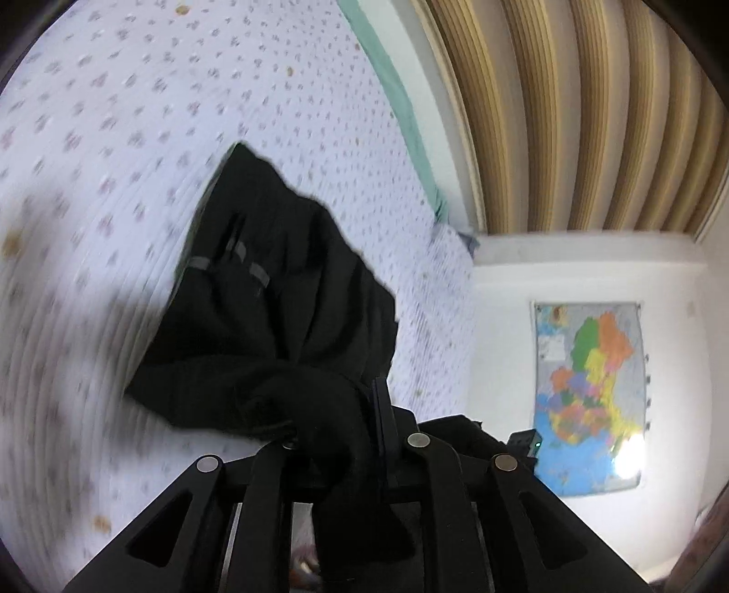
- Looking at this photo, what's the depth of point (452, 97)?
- 25.6 inches
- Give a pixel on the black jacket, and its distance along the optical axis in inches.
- (274, 319), 11.5 inches
